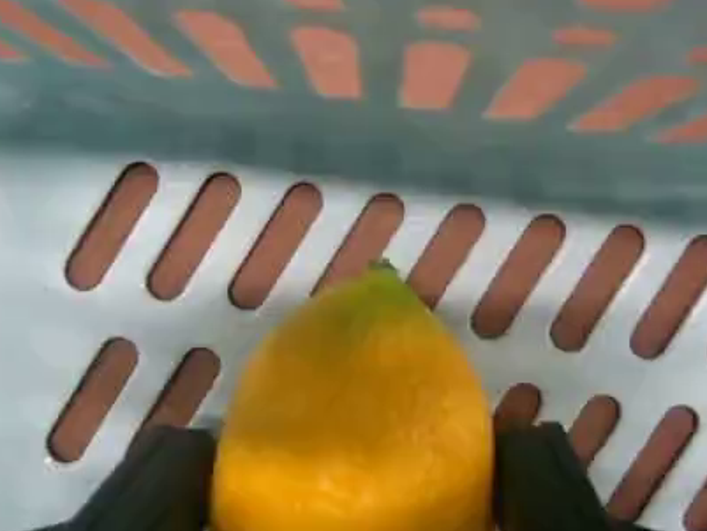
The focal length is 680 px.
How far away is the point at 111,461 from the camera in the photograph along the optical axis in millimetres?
191

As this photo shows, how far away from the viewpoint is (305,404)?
12.2cm

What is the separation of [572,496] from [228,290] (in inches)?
4.25

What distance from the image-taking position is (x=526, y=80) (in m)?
0.121

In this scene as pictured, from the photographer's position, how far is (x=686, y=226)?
177 mm

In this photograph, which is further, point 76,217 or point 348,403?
point 76,217

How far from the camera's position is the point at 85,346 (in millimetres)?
189

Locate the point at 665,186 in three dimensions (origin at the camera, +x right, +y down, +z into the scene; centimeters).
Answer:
(8.3, -2.1, 17.6)

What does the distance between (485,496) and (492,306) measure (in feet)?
0.224

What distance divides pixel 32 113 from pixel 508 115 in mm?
122

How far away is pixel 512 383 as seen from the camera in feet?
0.603

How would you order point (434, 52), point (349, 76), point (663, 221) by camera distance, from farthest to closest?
point (663, 221) > point (349, 76) > point (434, 52)

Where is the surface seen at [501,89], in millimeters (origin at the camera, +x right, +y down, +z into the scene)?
(29, -34, 130)

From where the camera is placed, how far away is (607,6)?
83 millimetres

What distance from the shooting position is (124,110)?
0.591ft

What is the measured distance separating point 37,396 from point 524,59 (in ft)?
0.507

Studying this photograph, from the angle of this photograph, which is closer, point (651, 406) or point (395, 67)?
point (395, 67)
